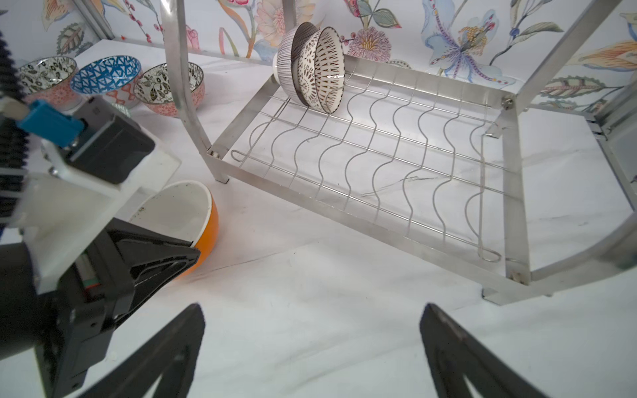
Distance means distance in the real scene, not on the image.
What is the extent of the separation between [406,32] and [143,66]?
59.1 cm

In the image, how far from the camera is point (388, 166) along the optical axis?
1.137 ft

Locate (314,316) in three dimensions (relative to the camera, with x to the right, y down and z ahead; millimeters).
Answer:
(4, 134, 248)

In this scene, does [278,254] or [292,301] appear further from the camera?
[278,254]

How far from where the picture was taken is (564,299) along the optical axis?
0.251 metres

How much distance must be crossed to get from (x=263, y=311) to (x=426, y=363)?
0.576 feet

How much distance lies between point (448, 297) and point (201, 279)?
0.293 m

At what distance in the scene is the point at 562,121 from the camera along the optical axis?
0.399 m

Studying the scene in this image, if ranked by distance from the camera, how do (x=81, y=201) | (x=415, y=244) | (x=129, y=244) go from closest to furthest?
(x=81, y=201) → (x=129, y=244) → (x=415, y=244)

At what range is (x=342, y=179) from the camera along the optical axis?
0.337 meters

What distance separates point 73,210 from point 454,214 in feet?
1.225

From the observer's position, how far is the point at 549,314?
24.4 cm

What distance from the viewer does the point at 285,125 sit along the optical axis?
40.2 centimetres

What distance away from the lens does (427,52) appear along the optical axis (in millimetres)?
456

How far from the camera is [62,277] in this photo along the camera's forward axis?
11.7 cm

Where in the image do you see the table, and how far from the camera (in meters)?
(310, 310), 0.251 meters

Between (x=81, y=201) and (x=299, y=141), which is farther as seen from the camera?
(x=299, y=141)

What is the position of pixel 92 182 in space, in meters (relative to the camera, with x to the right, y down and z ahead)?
(-0.107, -0.002, 0.109)
